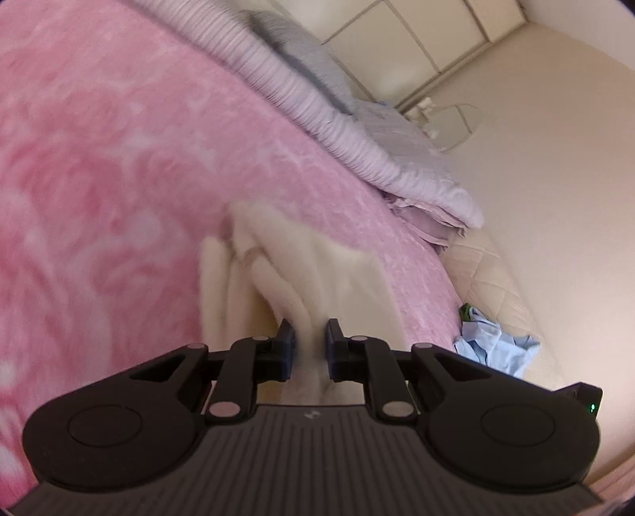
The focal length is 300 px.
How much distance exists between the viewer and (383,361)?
0.279ft

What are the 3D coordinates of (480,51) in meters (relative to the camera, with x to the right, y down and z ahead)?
(1.492, -1.783, 1.842)

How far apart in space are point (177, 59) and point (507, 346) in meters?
1.242

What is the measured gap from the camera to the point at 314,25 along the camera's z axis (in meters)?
1.634

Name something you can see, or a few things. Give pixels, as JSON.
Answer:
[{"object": "blue cloth", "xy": [496, 349]}]

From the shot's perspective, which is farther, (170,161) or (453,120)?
(453,120)

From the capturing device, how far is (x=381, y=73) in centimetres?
201.8

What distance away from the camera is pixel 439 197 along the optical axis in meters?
1.016

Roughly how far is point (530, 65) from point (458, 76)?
26.45 inches

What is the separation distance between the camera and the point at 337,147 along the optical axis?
0.819 meters

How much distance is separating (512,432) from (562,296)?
148.4 centimetres

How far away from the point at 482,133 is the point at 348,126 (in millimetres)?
1403

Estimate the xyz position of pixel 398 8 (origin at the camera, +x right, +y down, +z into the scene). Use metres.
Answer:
(0.649, -1.822, 1.565)

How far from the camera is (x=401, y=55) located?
1.899 m

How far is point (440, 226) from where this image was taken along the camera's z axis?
1.234 m

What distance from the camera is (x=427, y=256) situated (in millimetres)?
1095

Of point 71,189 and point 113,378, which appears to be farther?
point 71,189

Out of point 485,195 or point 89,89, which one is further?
point 485,195
